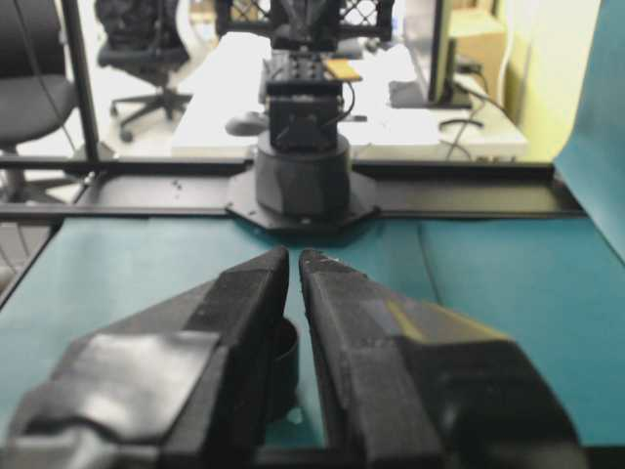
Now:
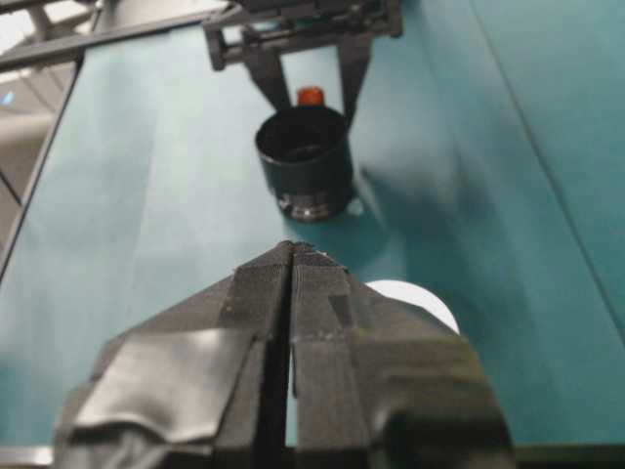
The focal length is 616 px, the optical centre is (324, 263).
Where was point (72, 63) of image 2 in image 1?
[47, 229]
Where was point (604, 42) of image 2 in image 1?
[534, 306]
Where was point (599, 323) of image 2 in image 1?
out of view
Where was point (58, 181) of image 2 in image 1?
[5, 333]
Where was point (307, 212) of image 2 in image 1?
hidden
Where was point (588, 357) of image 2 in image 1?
out of view
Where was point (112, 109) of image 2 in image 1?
[78, 277]
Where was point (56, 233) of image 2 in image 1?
out of view
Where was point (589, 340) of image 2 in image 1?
out of view
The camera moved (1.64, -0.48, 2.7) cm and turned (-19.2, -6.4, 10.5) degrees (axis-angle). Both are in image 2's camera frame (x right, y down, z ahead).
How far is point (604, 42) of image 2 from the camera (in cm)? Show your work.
In image 1: (534, 306)
Lens distortion: small
With the camera's turn undone = (534, 306) rotated by (19.2, 6.4, -10.5) degrees = (611, 43)
Parallax in x = 611 - 604 = 7 px, too small to triangulate
Depth ≈ 57.6 cm
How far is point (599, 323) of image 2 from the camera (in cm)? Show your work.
In image 1: out of view, so can't triangulate
Depth ≈ 38.0 cm
